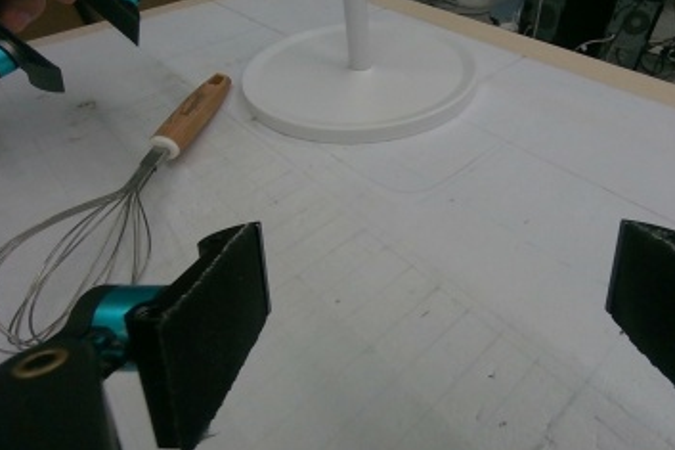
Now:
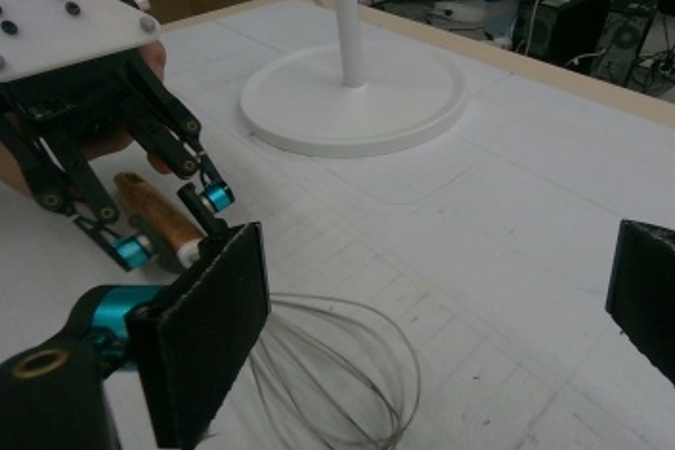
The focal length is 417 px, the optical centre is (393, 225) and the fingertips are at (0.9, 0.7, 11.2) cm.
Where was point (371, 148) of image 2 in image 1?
[378, 134]
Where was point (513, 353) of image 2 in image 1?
[529, 350]
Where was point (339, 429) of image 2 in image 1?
[345, 430]
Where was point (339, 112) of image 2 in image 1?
[344, 95]
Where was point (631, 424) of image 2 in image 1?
[656, 427]
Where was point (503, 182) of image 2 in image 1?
[517, 170]
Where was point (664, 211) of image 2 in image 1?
out of view
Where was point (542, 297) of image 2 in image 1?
[559, 291]
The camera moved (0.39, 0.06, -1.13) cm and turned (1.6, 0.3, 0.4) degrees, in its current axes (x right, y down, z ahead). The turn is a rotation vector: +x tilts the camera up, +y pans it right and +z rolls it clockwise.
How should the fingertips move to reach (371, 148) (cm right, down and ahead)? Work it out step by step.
Match in image 1: (378, 134)
Lens distortion: small
With the camera's turn undone = (378, 134) rotated by (-1.6, -0.3, -0.4) degrees = (375, 146)
Disparity in x = 375 − 371 = 4 px, too small to triangulate
Depth ≈ 31.4 cm
Right of the camera = (x − centre x) × depth / focal length = (371 − 393) × 31.4 / 417 = -1.7 cm
Down from the camera = (y − centre y) × depth / focal length = (148 − 225) × 31.4 / 417 = -5.8 cm
From the fingertips = (right, down, depth) − fingertips = (-1.7, -5.8, 31.4) − (0.9, 0.7, 11.2) = (-2.6, -6.5, 20.2) cm
Between the fingers? no
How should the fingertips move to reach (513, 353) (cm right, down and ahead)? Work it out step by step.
Match in image 1: (529, 350)
Lens distortion: small
With the camera's turn undone = (529, 350) rotated by (-1.6, -0.3, -0.4) degrees = (529, 362)
Disparity in x = 529 − 513 = 16 px
Pixels from centre = 529 − 393 = 136 px
Depth = (focal length × move right − pixels from centre × move ahead) / disparity = (417 × 0.39 − 136 × (-1.13)) / 16 = (162.63 − (-153.68)) / 16 = 316.31 / 16 = 19.8 cm
Right of the camera = (x − centre x) × depth / focal length = (513 − 393) × 19.8 / 417 = 5.7 cm
Down from the camera = (y − centre y) × depth / focal length = (353 − 225) × 19.8 / 417 = 6.1 cm
From the fingertips = (right, down, depth) − fingertips = (5.7, 6.1, 19.8) − (0.9, 0.7, 11.2) = (4.8, 5.4, 8.6) cm
Between the fingers? no
